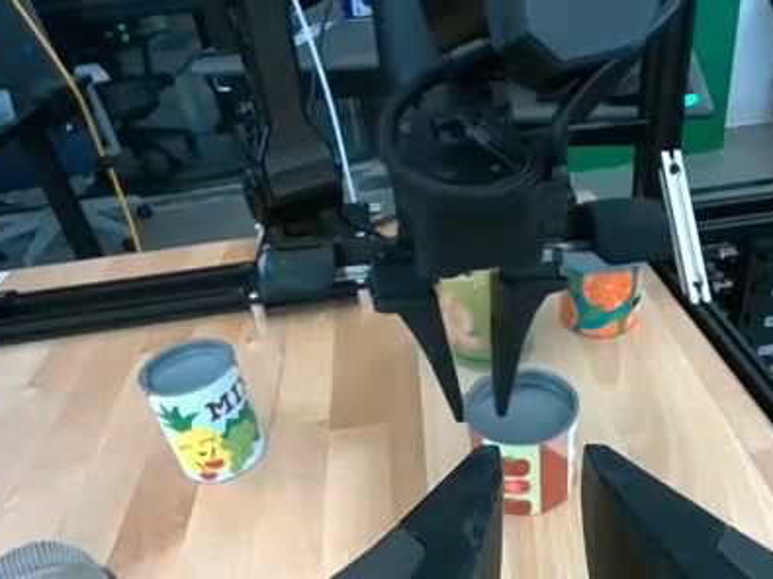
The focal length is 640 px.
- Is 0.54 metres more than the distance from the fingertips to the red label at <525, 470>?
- Yes
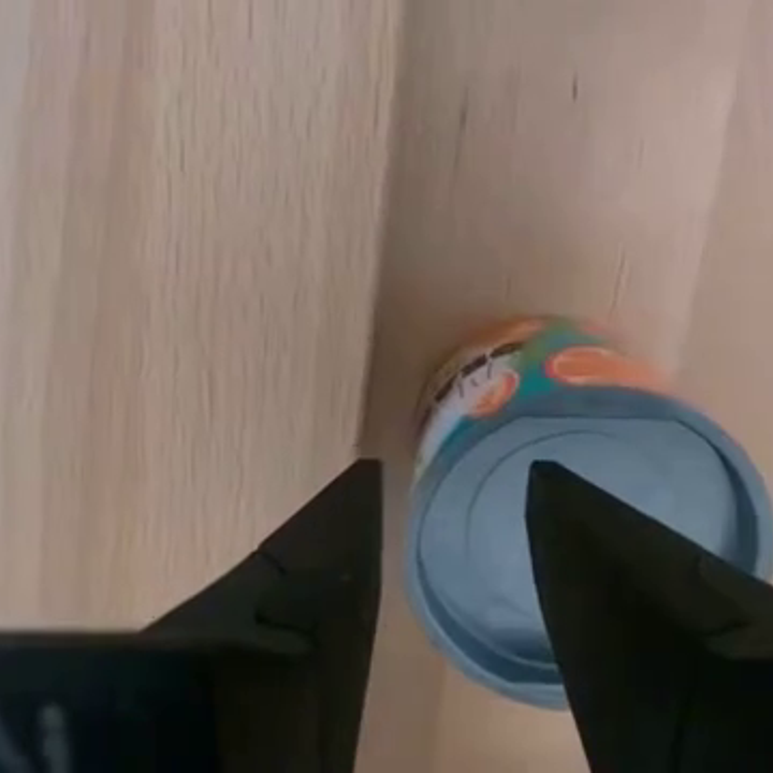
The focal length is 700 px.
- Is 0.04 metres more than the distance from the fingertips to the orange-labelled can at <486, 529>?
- Yes
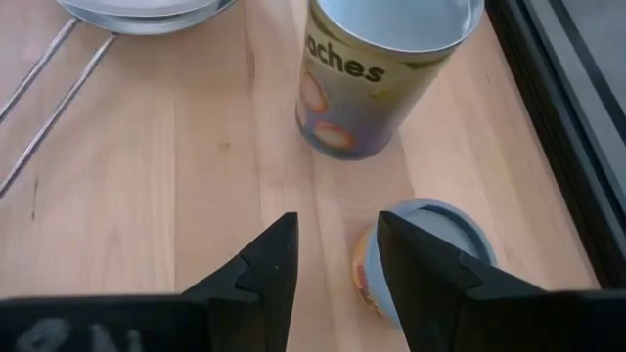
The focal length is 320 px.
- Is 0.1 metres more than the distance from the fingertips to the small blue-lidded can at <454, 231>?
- Yes
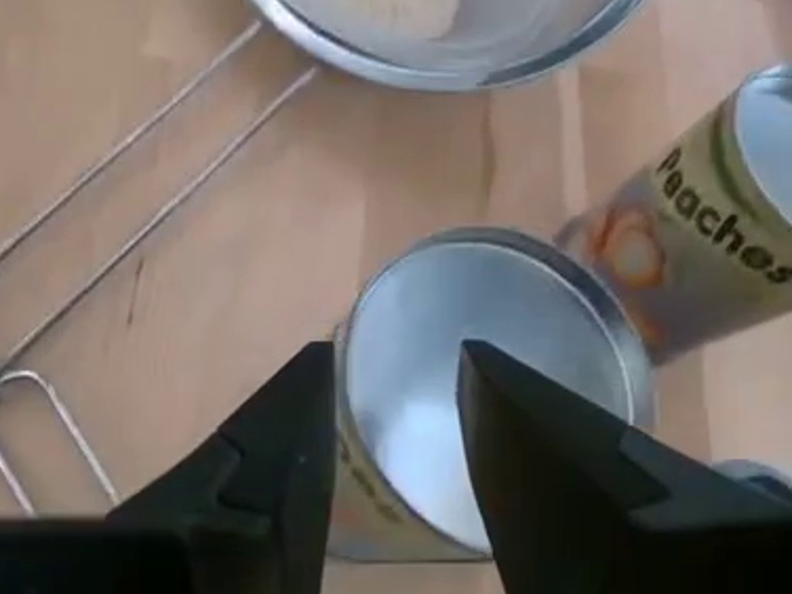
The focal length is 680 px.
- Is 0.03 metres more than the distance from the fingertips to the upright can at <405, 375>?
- Yes
